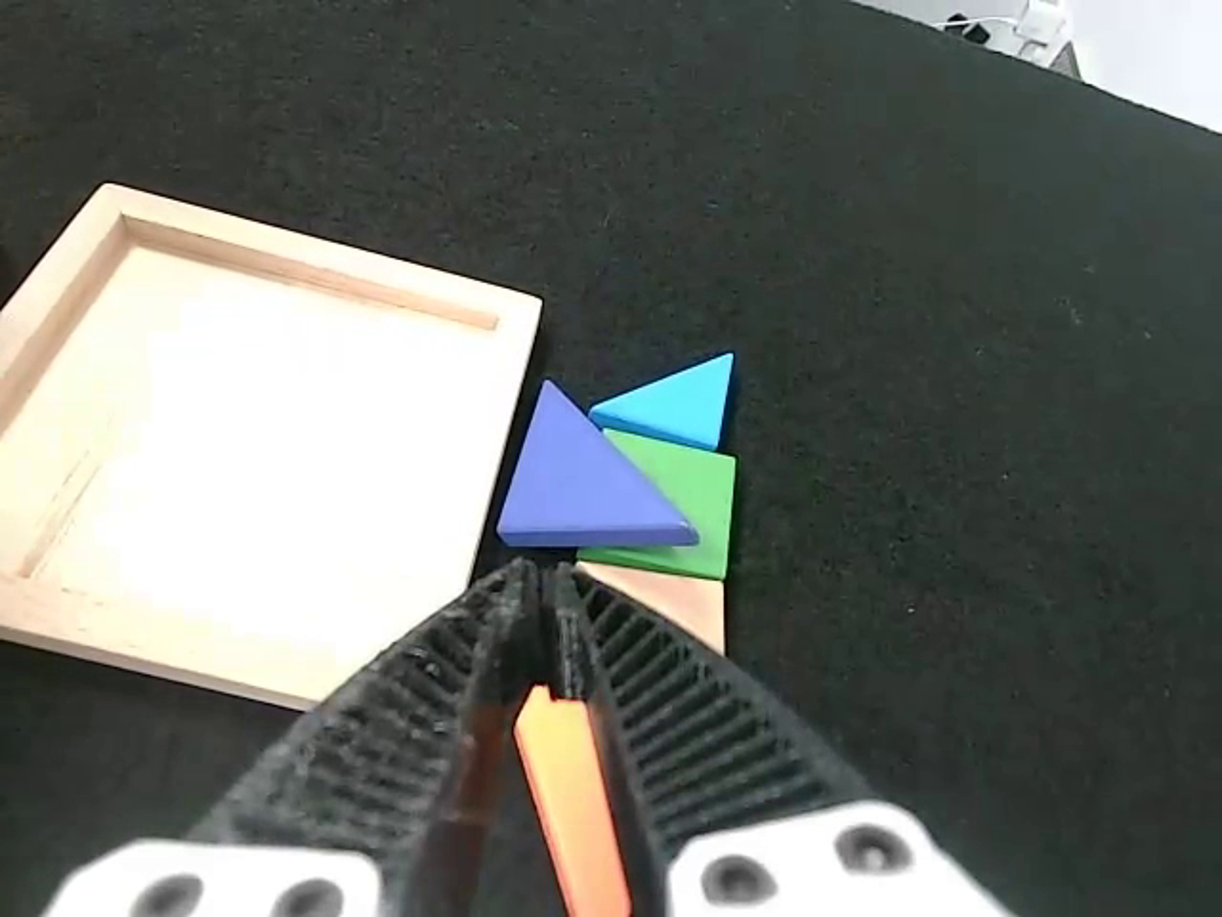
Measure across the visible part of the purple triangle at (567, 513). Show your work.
True size ≈ 3.1 cm
Edges: (536, 545), (625, 456)
Apparent size = √((625 − 536)² + (545 − 456)²) = 126 px
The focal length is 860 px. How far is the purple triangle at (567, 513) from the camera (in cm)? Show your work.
Depth = focal length × true size / apparent size = 860 × 3.1 / 126 = 21.2 cm
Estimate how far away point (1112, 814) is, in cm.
19.9
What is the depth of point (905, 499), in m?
0.234
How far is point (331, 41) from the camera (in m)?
0.291
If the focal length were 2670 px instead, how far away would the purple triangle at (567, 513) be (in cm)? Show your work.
Depth = focal length × true size / apparent size = 2670 × 3.1 / 126 = 65.7 cm
